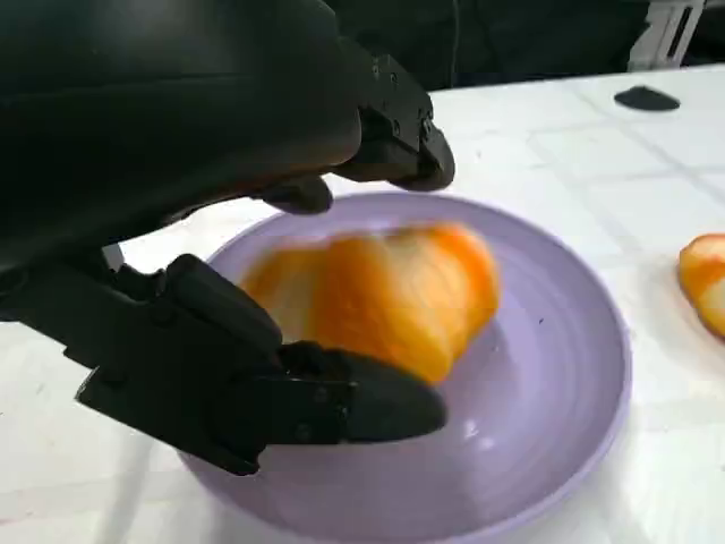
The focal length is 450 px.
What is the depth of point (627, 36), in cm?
65.5
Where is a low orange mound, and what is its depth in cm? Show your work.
Pixel: (704, 257)
Edge pixels: (701, 236), (701, 319)
Span in the image = 319 − 236 = 83 px
True span ≈ 4.4 cm
Depth = focal length × true span ÷ span in the image = 450 × 4.4 ÷ 83 = 23.9 cm
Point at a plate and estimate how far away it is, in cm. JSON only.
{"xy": [537, 391], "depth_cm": 19.2}
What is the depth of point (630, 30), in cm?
64.9
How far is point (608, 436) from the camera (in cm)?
15.0
